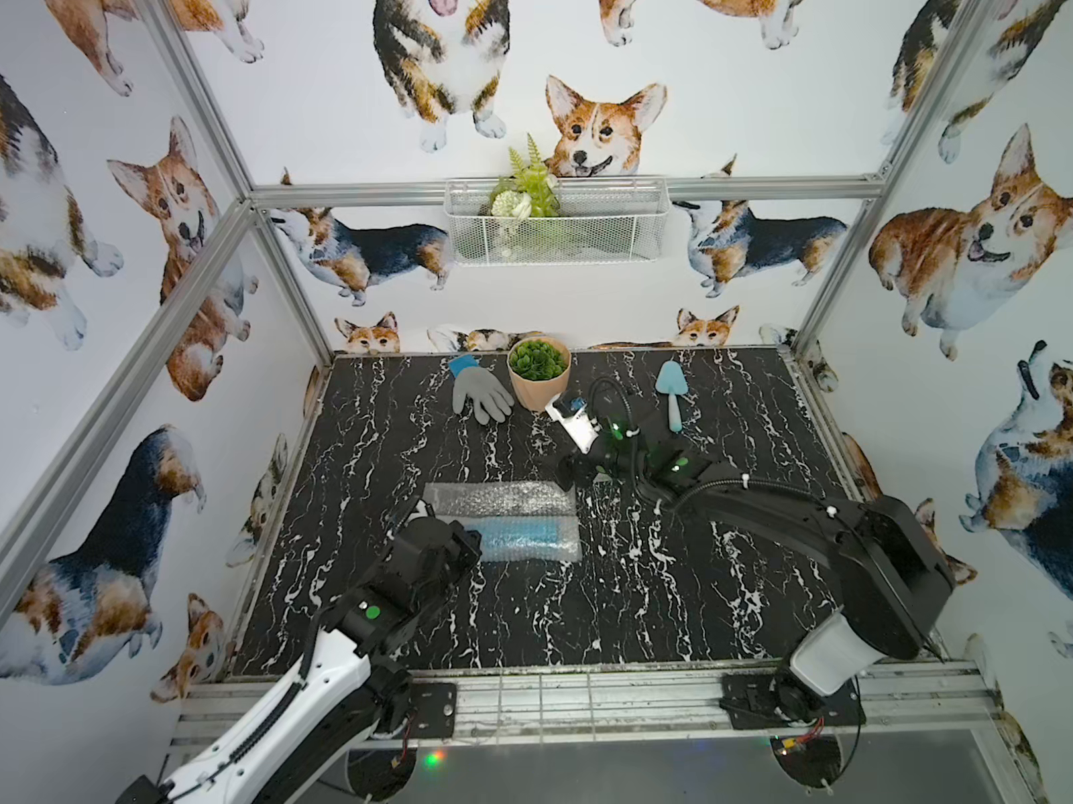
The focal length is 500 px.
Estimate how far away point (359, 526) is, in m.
0.954
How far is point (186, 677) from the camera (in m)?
0.774
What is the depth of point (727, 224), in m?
1.041
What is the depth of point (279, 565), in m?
0.903
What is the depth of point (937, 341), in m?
0.863
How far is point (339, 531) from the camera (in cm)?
94.7
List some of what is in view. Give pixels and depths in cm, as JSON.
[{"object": "green fern in basket", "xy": [528, 190], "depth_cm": 83.7}, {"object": "aluminium front rail", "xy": [947, 699], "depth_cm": 77.2}]
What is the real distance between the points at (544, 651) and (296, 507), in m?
0.544
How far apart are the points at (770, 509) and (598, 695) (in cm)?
43.7
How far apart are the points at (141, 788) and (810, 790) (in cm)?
78.8
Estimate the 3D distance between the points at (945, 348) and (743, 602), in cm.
55.2
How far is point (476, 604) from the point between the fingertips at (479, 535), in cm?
13.5
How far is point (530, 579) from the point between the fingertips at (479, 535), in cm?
14.3
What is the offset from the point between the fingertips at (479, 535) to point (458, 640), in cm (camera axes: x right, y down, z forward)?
-3.5, 17.2, -0.1
